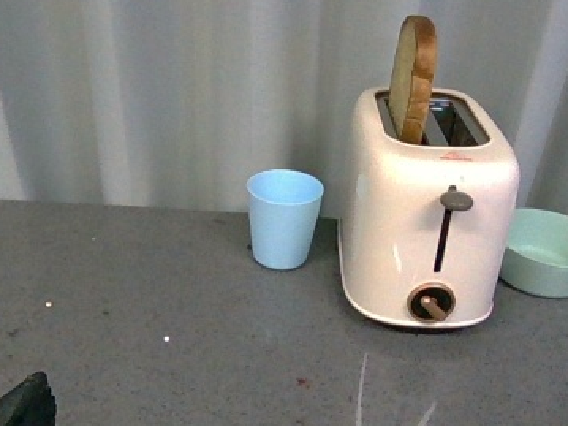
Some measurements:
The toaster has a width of 14.5 cm.
